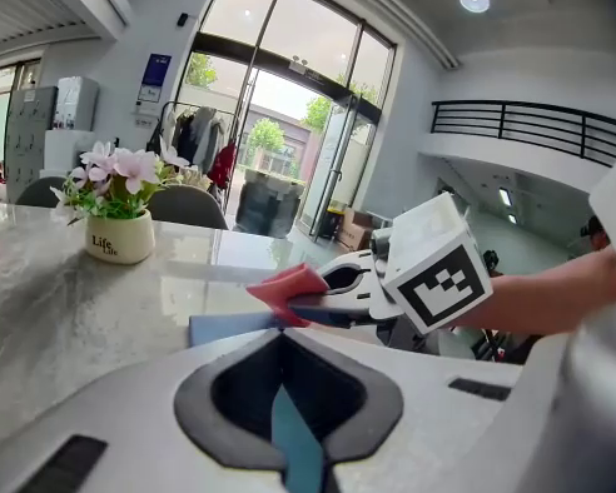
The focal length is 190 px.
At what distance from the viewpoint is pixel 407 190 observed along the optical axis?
3.937m

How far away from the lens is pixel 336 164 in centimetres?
286.1

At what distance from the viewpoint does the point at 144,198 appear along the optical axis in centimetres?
23.8

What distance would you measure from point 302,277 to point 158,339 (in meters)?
0.178

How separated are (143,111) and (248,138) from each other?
166.4 cm

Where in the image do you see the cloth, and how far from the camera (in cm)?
(287,285), 20.6 cm

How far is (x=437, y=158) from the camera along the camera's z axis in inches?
157.83

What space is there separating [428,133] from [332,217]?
3083 millimetres

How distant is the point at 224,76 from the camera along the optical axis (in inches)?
82.73

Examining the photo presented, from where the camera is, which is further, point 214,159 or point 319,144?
point 319,144

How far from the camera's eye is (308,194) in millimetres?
3417

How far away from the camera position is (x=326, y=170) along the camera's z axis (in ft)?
10.049

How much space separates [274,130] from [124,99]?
7.800 feet

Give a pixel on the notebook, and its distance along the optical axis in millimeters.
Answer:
(232, 324), 218 millimeters

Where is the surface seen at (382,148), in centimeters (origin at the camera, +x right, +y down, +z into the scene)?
(146.5, -184.2, 331.0)

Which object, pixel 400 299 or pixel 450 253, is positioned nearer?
pixel 450 253

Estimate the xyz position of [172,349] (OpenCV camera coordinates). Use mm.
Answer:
(-142, 115, 159)

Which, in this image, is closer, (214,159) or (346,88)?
(214,159)

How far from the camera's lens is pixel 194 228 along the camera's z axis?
45.3 centimetres
